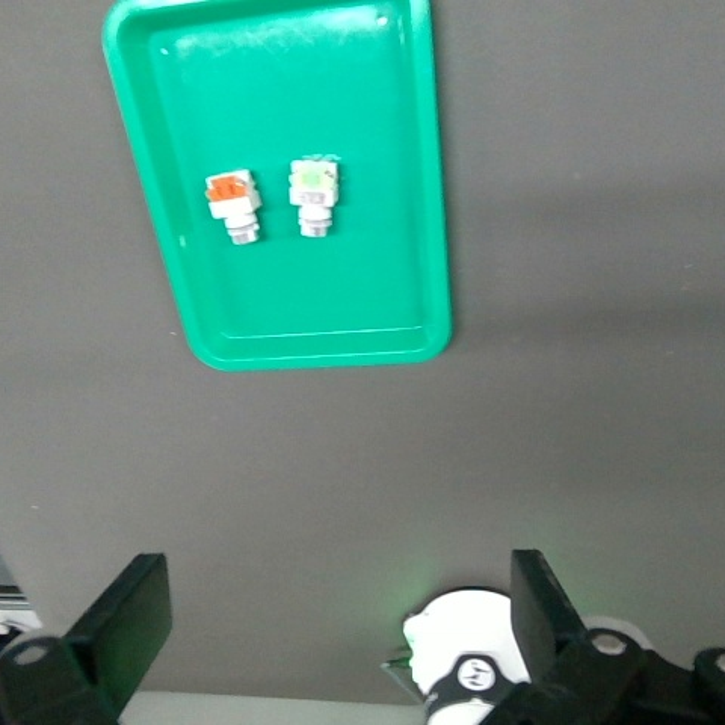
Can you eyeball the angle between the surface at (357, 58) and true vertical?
89°

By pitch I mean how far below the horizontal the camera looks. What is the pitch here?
61°

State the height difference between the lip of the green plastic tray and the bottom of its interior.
29 millimeters

